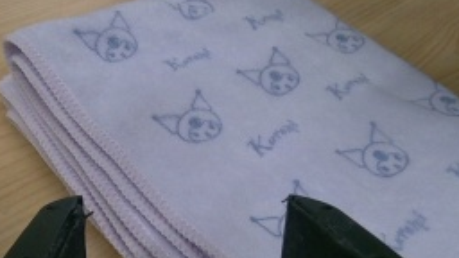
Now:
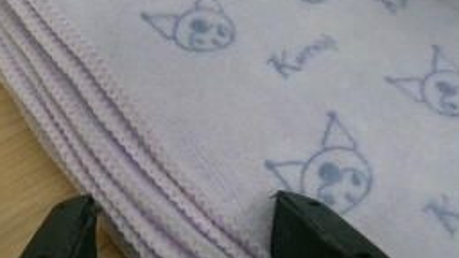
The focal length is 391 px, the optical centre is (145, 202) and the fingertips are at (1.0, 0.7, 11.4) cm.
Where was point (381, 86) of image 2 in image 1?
[332, 157]
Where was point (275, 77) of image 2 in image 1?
[253, 156]
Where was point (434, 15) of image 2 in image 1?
[370, 98]
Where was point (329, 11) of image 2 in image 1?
[291, 101]
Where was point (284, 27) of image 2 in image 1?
[258, 117]
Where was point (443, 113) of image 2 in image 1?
[378, 175]
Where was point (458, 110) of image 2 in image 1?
[389, 171]
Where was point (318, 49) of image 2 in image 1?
[284, 132]
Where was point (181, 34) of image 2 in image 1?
[183, 130]
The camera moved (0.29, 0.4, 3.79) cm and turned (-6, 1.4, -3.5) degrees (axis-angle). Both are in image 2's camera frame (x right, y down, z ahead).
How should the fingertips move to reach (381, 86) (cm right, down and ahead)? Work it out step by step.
In image 1: (332, 157)
Lens distortion: small
With the camera's turn undone = (332, 157) rotated by (6, -1.4, 3.5) degrees = (327, 127)
Disparity in x = 327 - 381 = -54 px
Pixels from centre = 327 - 145 = 182 px
Depth = (focal length × move right - pixels from centre × move ahead) / disparity = (391 × 0.29 - 182 × 3.79) / (-54) = (113.39 - 689.78) / (-54) = -576.39 / (-54) = 10.7 cm
Right of the camera = (x - centre x) × depth / focal length = (381 - 145) × 10.7 / 391 = 6.5 cm
Down from the camera = (y - centre y) × depth / focal length = (86 - 202) × 10.7 / 391 = -3.2 cm
From the fingertips = (right, down, depth) - fingertips = (6.5, -3.2, 10.7) - (1.0, 0.7, 11.4) = (5.5, -3.9, -0.7) cm
Between the fingers? no
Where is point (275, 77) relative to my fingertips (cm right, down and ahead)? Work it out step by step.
In image 1: (253, 156)
Lens distortion: small
With the camera's turn undone = (253, 156) rotated by (6, -1.4, 3.5) degrees = (248, 121)
Disparity in y = 121 - 77 = 44 px
Pixels from centre = 121 - 202 = -81 px
Depth = (focal length × move down - pixels from centre × move ahead) / disparity = (391 × 0.4 - (-81) × 3.79) / 44 = (156.4 - (-306.99)) / 44 = 463.39 / 44 = 10.5 cm
Right of the camera = (x - centre x) × depth / focal length = (275 - 145) × 10.5 / 391 = 3.5 cm
Down from the camera = (y - centre y) × depth / focal length = (77 - 202) × 10.5 / 391 = -3.4 cm
From the fingertips = (right, down, depth) - fingertips = (3.5, -3.4, 10.5) - (1.0, 0.7, 11.4) = (2.5, -4.1, -0.9) cm
Between the fingers? no
